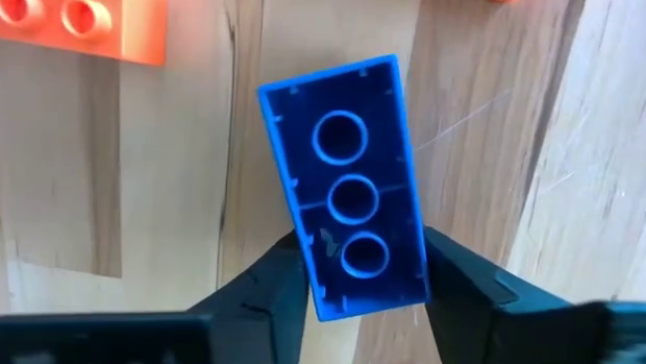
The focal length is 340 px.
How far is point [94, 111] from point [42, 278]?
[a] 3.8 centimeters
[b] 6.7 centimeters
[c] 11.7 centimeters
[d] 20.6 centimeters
b

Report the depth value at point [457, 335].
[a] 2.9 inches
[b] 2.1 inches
a

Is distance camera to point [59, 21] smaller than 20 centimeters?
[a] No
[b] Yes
b

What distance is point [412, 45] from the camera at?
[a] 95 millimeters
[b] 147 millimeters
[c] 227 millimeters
a

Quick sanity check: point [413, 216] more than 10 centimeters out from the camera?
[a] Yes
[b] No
b

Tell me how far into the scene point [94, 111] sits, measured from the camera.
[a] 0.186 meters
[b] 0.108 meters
b

